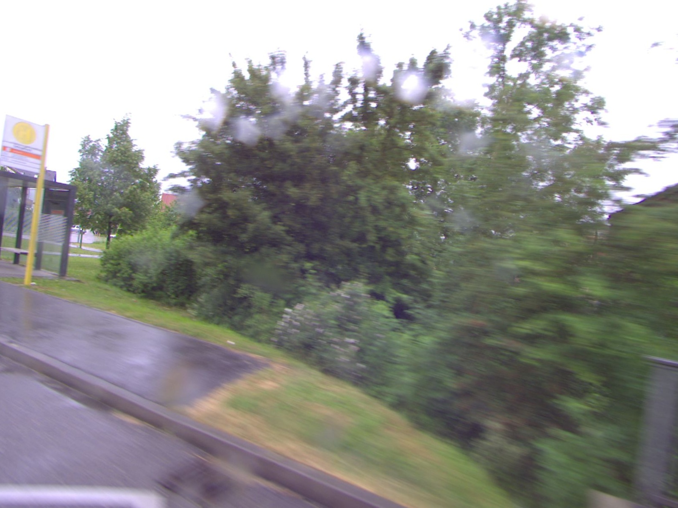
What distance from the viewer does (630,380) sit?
339 centimetres

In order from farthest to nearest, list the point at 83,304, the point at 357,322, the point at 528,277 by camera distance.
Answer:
the point at 83,304 → the point at 357,322 → the point at 528,277

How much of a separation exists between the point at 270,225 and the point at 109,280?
261 inches

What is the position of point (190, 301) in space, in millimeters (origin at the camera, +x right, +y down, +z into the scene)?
(-4494, 1377, 12531)

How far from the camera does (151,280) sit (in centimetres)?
1250

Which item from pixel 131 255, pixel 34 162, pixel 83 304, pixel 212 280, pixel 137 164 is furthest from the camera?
pixel 137 164

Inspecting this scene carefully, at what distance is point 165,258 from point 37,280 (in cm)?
311

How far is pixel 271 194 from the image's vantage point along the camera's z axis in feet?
34.3

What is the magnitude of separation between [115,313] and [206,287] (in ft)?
18.1

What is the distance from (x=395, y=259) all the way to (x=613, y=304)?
30.9 ft

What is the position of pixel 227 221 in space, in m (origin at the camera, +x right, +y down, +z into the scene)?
(-2.57, -0.72, 9.61)

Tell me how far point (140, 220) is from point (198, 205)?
39.5 ft

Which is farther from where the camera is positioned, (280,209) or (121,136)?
(121,136)

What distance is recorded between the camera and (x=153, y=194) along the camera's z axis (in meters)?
20.3

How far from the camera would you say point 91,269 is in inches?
744

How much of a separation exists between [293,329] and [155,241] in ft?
26.1

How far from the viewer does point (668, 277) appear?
345cm

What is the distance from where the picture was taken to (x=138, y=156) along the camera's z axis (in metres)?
19.5

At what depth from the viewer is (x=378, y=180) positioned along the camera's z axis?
37.2ft

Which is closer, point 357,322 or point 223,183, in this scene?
point 357,322

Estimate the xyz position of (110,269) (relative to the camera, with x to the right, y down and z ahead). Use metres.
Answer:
(-6.95, 0.46, 12.66)

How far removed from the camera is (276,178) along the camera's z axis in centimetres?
1052

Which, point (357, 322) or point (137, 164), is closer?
point (357, 322)
